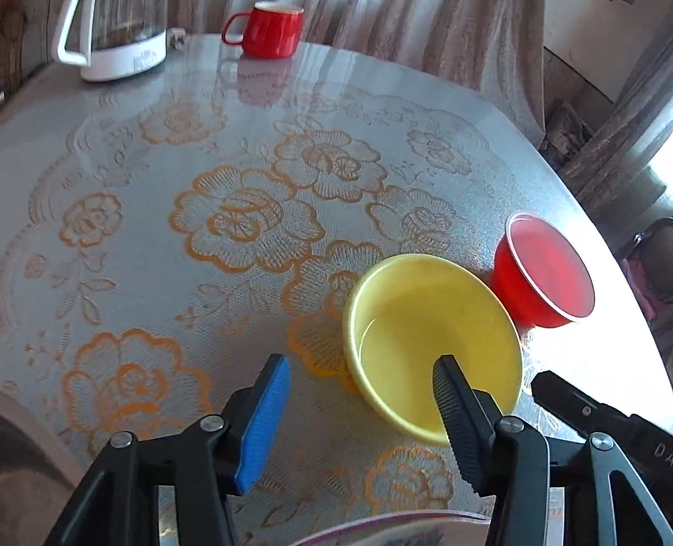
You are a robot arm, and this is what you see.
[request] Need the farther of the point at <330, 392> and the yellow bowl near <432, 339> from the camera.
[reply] The yellow bowl near <432, 339> is further.
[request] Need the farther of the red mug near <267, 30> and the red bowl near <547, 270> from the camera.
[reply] The red mug is further.
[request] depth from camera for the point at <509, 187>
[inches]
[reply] Roughly 14.9 in from the viewpoint.
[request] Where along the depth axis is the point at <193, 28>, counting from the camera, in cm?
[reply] Estimated at 108.9 cm.
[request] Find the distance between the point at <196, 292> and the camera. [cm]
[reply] Depth: 18.5 cm.
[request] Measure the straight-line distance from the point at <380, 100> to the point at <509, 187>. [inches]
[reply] Looks like 8.5 in.
